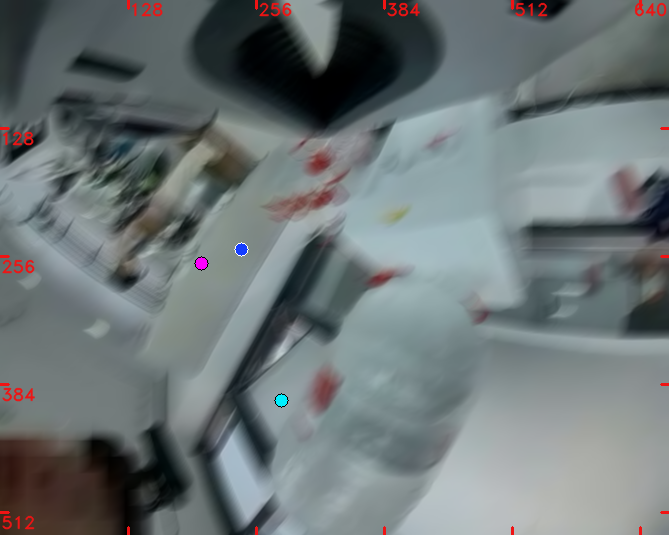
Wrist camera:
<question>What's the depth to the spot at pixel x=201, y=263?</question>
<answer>Around 123.0 cm</answer>
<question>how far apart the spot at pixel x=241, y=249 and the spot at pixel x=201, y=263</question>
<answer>Around 29.1 cm</answer>
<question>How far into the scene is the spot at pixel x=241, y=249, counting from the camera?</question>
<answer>Around 138.5 cm</answer>
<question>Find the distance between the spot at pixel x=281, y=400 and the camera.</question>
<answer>Around 123.7 cm</answer>
